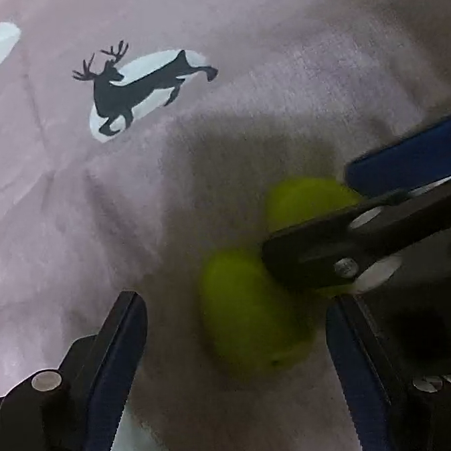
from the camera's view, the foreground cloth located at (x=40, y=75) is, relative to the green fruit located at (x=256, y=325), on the left.
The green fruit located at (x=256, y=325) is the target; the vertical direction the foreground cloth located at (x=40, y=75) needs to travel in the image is down.
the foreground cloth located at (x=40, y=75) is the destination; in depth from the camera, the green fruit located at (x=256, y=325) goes farther
